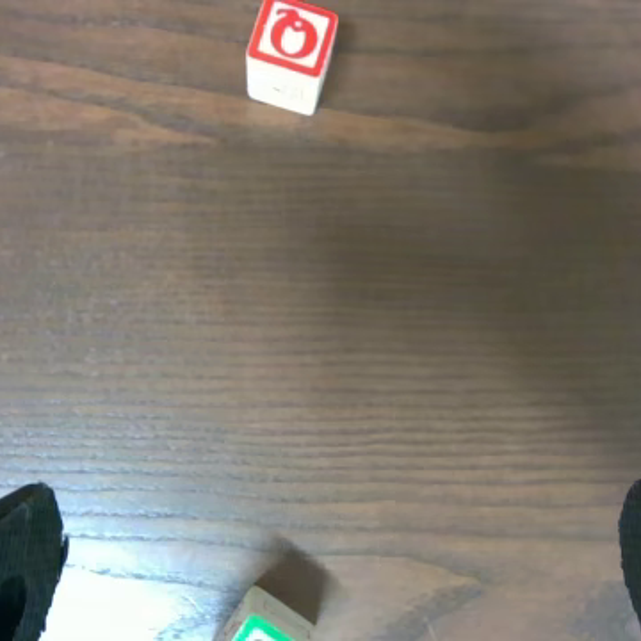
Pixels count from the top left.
- What's the left-right, up-down, front-back correction to get the jaws on the cube located at <305, 38> (cm)? Format: JSON Use signs: + is right and up and forward.
- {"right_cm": -1.2, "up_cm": 7.7, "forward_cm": 17.4}
